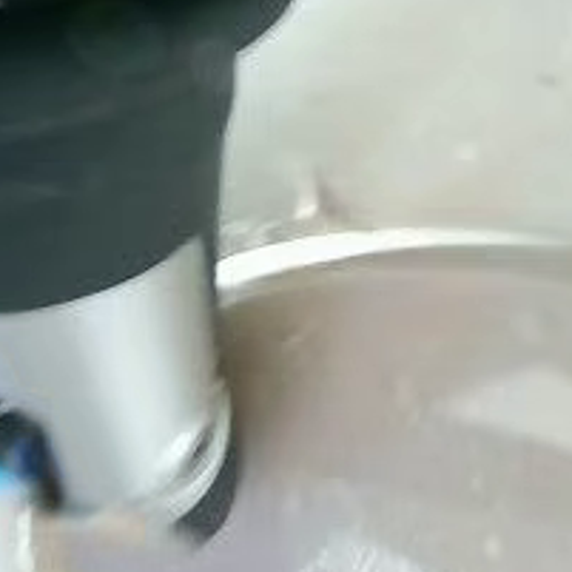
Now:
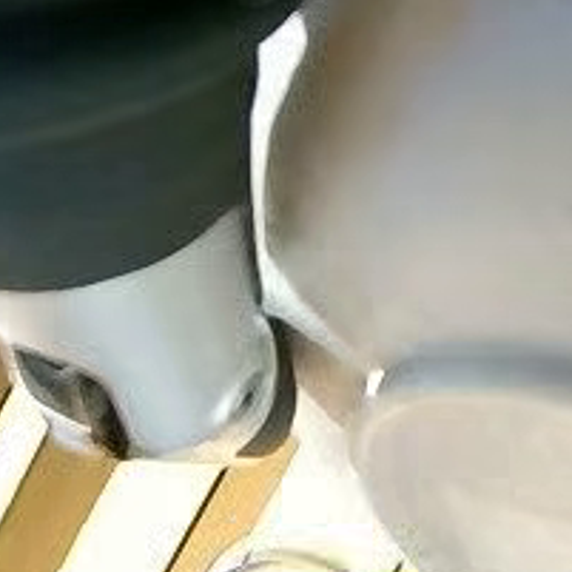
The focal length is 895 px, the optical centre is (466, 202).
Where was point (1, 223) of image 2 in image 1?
on the gripper
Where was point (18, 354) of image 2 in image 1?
on the gripper
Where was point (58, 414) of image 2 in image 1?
on the gripper
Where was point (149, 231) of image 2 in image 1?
on the gripper
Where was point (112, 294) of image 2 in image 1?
on the gripper
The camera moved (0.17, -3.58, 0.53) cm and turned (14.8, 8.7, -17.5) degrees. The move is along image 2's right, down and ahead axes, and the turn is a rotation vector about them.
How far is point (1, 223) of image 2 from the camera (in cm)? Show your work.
In image 1: it moves with the camera, so can't triangulate
Depth ≈ 8.0 cm
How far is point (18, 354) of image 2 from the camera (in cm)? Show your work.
In image 1: it moves with the camera, so can't triangulate
Depth ≈ 9.8 cm
